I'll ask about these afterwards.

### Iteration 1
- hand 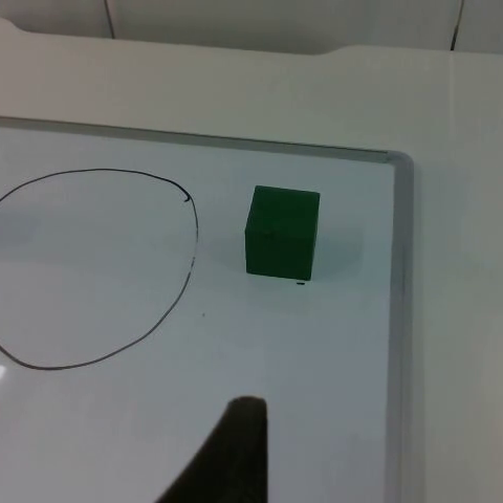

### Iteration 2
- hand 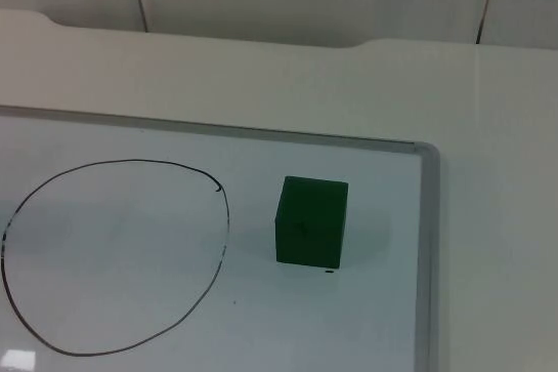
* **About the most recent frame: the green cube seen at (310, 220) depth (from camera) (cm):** 45
